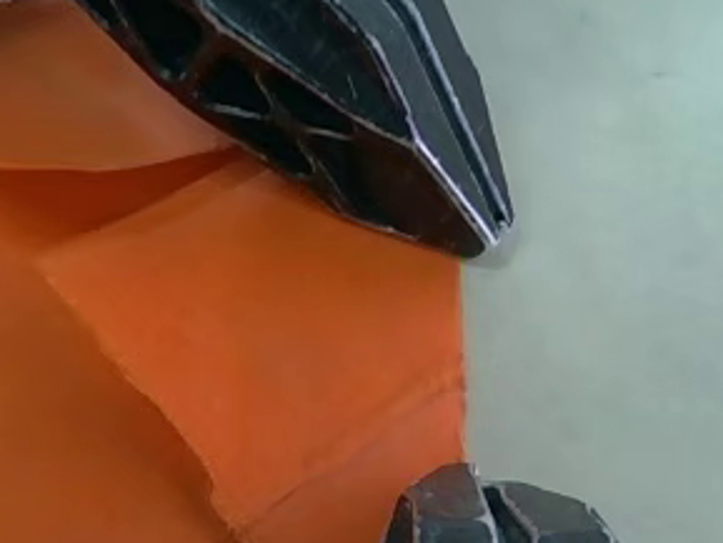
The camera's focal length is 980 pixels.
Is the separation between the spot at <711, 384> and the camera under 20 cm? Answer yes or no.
yes

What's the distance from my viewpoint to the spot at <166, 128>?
13.2 cm

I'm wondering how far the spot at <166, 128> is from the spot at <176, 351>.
3.5 cm

